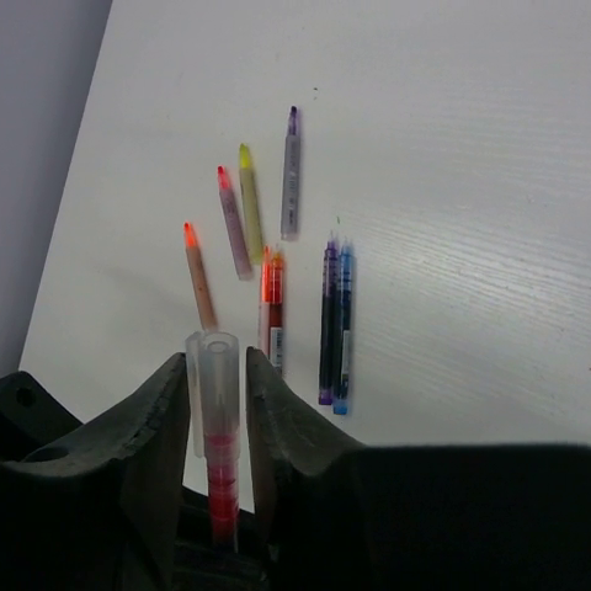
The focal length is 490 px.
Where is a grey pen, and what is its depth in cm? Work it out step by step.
Pixel: (294, 140)
Edge pixels: (288, 239), (293, 106)
Apparent size = √((293 − 288)² + (239 − 106)²) = 133 px
True size ≈ 10.4 cm
Distance = focal length × true size ÷ apparent size = 490 × 10.4 ÷ 133 = 38.3 cm
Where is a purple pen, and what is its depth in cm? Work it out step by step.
Pixel: (329, 257)
Edge pixels: (325, 404), (331, 238)
Apparent size = √((331 − 325)² + (404 − 238)²) = 166 px
True size ≈ 11.6 cm
Distance = focal length × true size ÷ apparent size = 490 × 11.6 ÷ 166 = 34.2 cm
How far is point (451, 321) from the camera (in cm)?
29.1
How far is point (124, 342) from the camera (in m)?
0.488
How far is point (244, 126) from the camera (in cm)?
41.2
